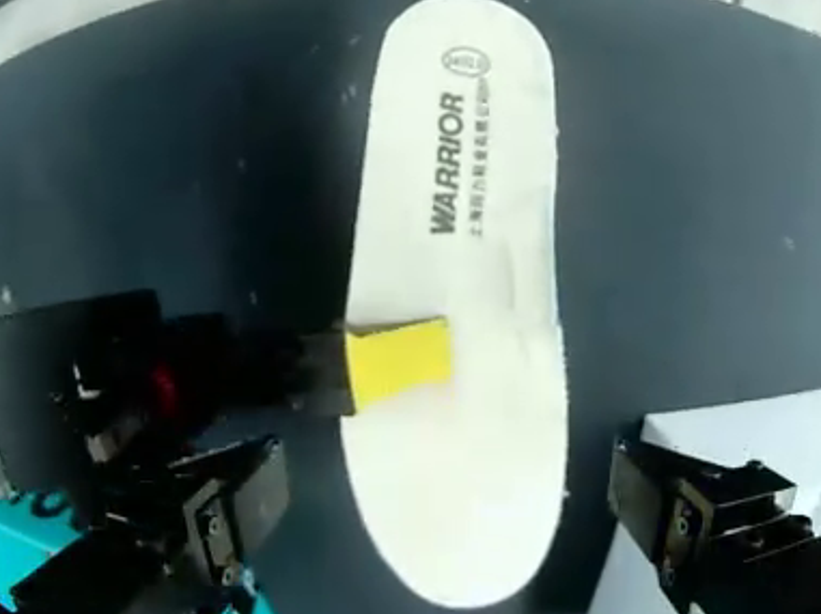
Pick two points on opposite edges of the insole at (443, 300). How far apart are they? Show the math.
Real size ≈ 7.1 cm
Edge pixels: (348, 300), (554, 300)
Size in the image = 554 - 348 = 206 px
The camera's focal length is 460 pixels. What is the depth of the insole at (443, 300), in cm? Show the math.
Depth = focal length * real size / size in the image = 460 * 7.1 / 206 = 15.9 cm
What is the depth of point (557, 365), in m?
0.161
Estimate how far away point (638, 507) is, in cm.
8.7
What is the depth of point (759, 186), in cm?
31.0
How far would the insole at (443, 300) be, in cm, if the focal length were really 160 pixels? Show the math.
Depth = focal length * real size / size in the image = 160 * 7.1 / 206 = 5.5 cm
